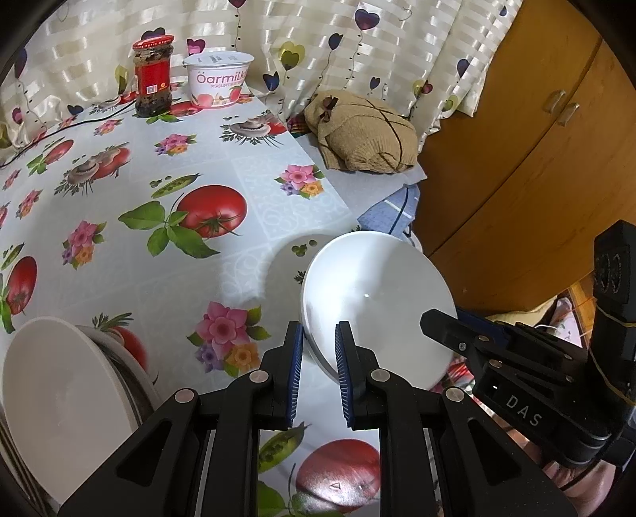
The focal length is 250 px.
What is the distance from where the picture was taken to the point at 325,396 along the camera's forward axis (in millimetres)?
158

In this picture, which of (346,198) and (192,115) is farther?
(346,198)

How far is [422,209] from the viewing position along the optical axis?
87.1 cm

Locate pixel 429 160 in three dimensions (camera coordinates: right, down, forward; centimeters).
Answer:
(41.0, -38.5, 75.5)

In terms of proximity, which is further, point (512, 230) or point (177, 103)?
point (512, 230)

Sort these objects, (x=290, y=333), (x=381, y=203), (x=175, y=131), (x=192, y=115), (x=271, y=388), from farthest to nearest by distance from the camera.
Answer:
(x=381, y=203) > (x=192, y=115) > (x=175, y=131) > (x=290, y=333) > (x=271, y=388)

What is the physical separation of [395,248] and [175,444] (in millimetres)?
170

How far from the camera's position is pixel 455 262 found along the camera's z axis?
824 millimetres

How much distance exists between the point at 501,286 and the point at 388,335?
0.790 meters

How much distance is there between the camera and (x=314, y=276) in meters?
0.142

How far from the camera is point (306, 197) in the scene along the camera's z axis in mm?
248

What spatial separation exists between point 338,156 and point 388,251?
41.9 cm

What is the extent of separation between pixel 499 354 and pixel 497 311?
874mm

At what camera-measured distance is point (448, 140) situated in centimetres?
66.0

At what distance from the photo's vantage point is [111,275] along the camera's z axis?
0.150 meters

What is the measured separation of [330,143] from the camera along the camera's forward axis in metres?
0.496

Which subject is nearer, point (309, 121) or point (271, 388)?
point (271, 388)

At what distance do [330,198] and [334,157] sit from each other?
0.318 metres

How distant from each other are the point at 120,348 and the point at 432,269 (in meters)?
0.212

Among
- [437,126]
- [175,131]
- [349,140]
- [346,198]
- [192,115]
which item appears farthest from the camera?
[437,126]

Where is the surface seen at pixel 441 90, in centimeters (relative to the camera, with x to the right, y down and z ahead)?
(36.2, -51.3, 50.2)

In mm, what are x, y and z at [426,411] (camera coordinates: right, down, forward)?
(36, 47, 63)

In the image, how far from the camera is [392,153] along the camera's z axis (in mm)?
470
